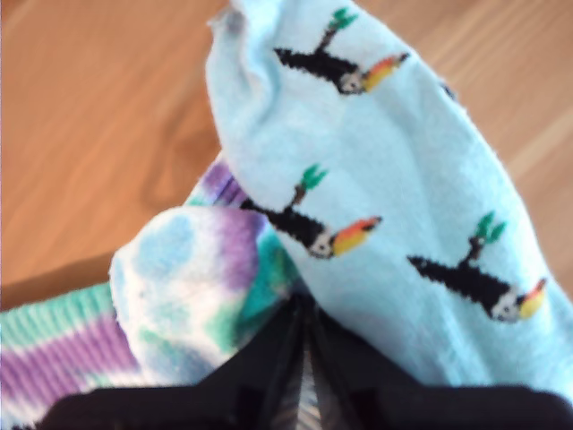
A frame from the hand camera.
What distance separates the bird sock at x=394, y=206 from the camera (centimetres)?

about 9.4 centimetres

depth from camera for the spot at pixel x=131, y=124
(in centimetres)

about 12.5 centimetres

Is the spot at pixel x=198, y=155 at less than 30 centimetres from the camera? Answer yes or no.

yes

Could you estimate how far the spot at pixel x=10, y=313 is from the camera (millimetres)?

about 131 millimetres

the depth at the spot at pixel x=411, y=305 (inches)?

about 3.6 inches

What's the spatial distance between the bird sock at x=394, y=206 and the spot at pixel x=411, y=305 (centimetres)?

about 2.3 centimetres

